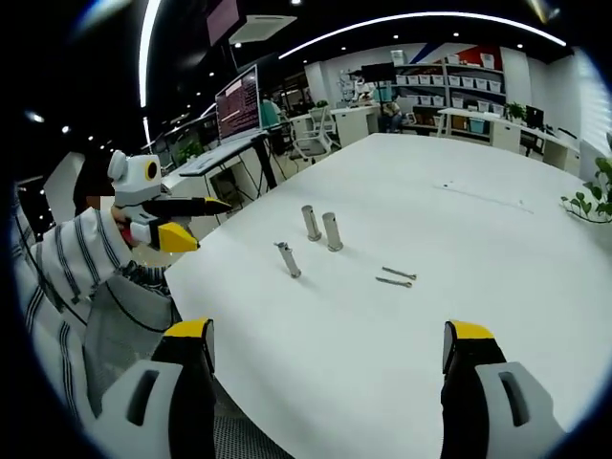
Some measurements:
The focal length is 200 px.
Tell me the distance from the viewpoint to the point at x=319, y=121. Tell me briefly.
Roughly 335.7cm.
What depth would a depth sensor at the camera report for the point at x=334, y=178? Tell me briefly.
It's roughly 59.1cm from the lens.
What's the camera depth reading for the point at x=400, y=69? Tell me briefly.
346.7cm or so.
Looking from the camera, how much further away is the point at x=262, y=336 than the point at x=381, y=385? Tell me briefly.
by 7.9cm
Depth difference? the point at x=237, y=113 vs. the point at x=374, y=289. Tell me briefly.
That's about 34.2cm.
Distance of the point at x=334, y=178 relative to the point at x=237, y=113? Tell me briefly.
Roughly 43.8cm.
